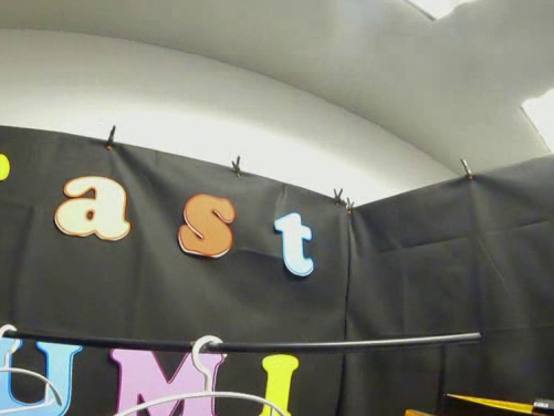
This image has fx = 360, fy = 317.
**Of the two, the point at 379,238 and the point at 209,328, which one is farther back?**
The point at 379,238, I'd say.

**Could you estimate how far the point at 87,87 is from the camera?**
1.59 m, roughly.

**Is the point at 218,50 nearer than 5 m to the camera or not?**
Yes.

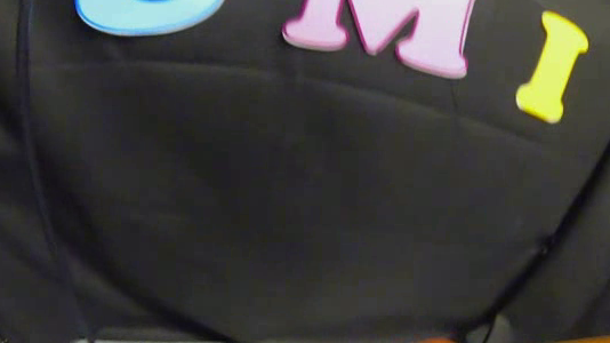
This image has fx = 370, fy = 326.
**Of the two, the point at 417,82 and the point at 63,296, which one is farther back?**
The point at 63,296, I'd say.

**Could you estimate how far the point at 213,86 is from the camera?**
0.61 m, roughly.

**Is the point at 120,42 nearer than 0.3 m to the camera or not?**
No.

